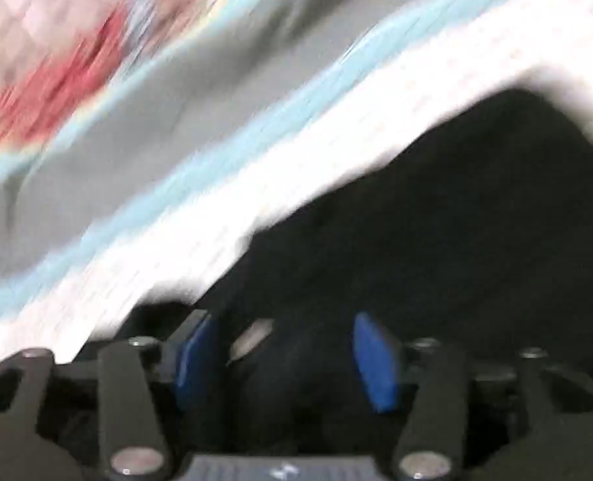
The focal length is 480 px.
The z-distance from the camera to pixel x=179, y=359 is 91 millimetres.
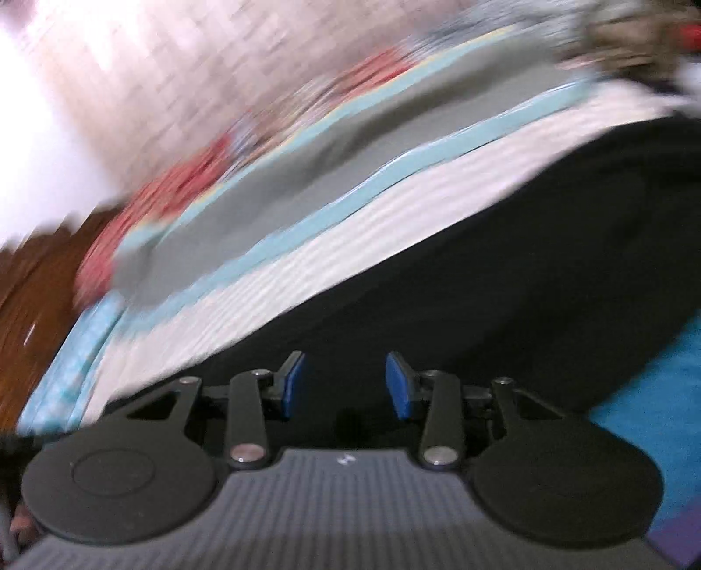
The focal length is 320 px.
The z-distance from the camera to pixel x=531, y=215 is 237 millimetres.
